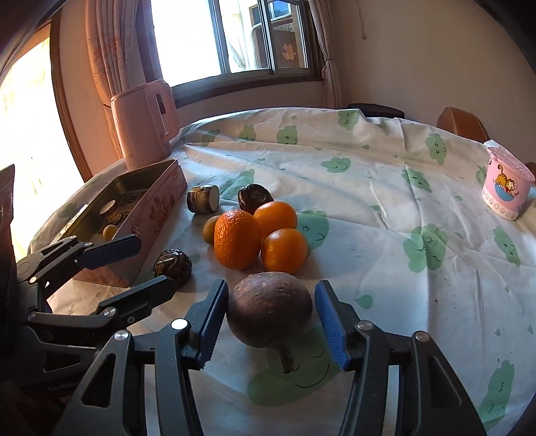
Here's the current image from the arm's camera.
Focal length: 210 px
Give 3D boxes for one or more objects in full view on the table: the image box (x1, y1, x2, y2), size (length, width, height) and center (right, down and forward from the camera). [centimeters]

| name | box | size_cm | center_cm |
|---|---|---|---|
| orange fruit | [214, 210, 262, 270] | [3.5, 3.1, 4.2] | [-2.2, 2.2, 15.5] |

